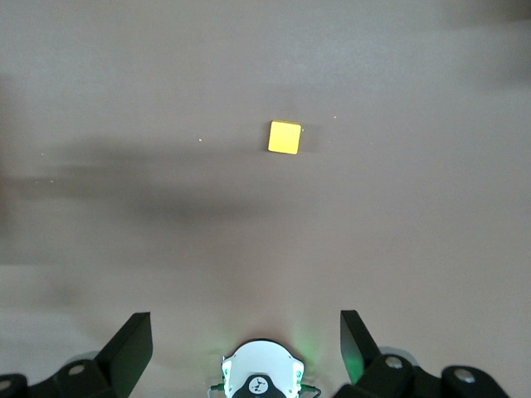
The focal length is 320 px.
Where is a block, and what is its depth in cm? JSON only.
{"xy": [284, 136], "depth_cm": 54.1}
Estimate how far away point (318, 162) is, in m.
0.595
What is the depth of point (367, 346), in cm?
11.6
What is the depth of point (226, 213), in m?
0.635
